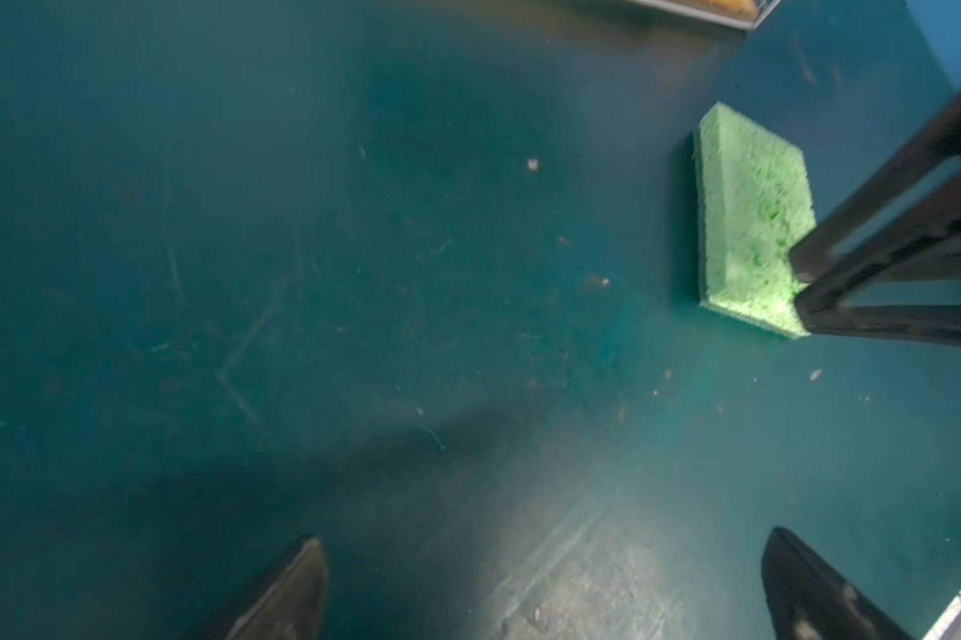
Sideways adjustment for the green sponge at pixel column 757, row 218? Measure in millimetres. Tell me briefly.
Answer: About 116 millimetres to the right, I think.
What's the image-vertical offset of the green sponge at pixel column 757, row 218 from the gripper's line in the wrist camera? Measure in millimetres. Answer in a sentence.
Answer: That's 22 millimetres up, gripper frame.
